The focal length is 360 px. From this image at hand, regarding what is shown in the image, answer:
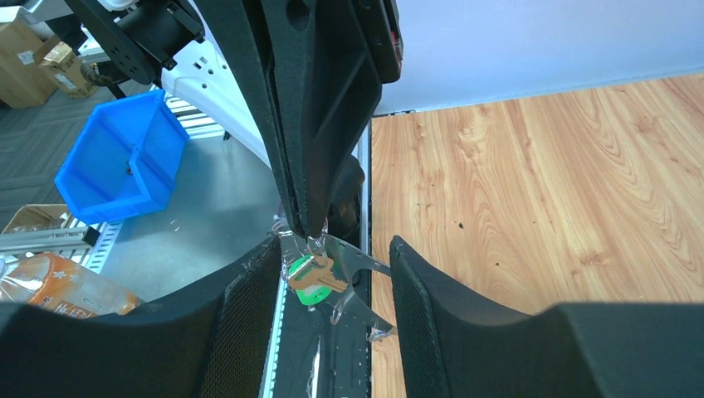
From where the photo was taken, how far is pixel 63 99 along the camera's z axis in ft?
9.417

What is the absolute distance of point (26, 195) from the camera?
2.209 m

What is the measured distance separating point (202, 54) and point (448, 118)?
43.1 cm

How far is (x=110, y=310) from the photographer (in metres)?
0.492

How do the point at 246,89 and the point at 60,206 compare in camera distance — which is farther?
the point at 60,206

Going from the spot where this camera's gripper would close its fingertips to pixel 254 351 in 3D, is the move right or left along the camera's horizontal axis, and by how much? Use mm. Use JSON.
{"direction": "left", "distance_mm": 22}

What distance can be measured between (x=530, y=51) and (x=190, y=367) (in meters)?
0.732

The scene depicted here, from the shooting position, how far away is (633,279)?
42.4 centimetres

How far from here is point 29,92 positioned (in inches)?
107.87

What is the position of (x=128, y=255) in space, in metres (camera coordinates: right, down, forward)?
(-0.383, 0.102, 0.615)

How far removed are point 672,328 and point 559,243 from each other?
1.661 ft

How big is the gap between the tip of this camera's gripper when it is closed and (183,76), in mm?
320

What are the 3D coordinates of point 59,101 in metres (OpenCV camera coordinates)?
(-2.350, -0.775, 2.872)

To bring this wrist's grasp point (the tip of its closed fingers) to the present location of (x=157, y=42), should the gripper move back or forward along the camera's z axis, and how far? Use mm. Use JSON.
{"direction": "forward", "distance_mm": 217}

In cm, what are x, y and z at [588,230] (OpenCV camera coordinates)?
(31.9, 4.5, 47.1)

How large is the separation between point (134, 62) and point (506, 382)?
43.2cm

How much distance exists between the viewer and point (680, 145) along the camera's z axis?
0.516 m

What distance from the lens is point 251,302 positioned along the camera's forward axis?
9.9 centimetres

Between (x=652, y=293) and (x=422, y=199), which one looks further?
(x=422, y=199)

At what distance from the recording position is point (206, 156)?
2.388 ft

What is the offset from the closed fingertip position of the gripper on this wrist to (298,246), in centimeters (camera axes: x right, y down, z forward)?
(-1.5, 0.1, 0.1)

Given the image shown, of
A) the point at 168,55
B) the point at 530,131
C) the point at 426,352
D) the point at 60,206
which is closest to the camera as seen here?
the point at 426,352

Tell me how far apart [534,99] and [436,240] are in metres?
0.337

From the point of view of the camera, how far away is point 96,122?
0.700 meters

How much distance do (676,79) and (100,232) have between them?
3.431 ft

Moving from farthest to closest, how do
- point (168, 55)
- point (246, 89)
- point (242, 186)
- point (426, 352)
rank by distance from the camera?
point (242, 186) > point (168, 55) > point (246, 89) > point (426, 352)

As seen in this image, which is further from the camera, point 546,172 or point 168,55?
point 546,172
